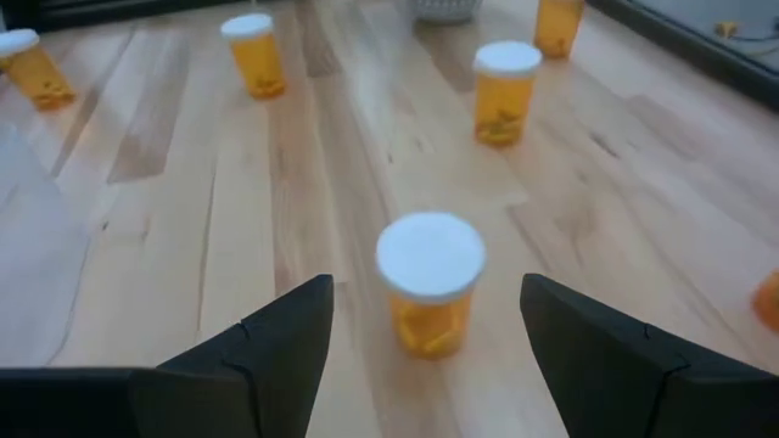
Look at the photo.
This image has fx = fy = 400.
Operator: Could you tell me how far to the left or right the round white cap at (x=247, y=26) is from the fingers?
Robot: Roughly 0.139 meters left.
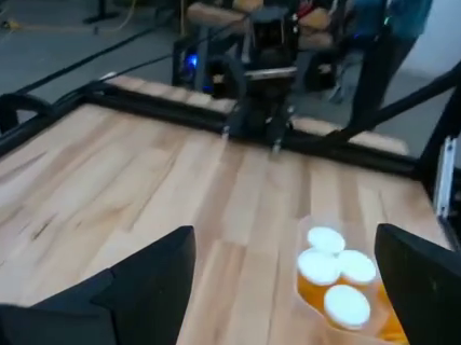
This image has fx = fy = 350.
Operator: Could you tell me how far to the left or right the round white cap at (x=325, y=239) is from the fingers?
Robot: Roughly 0.070 meters right.
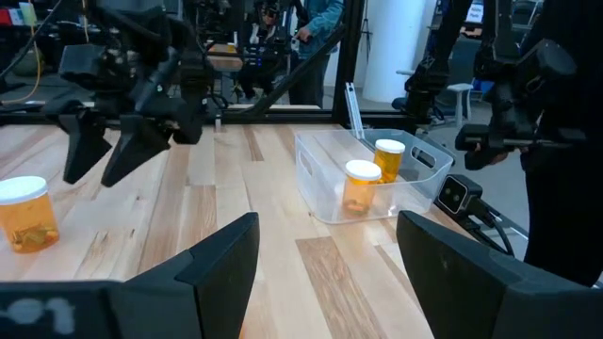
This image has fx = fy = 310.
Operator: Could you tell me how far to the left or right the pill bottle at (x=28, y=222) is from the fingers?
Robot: Roughly 0.280 meters left.
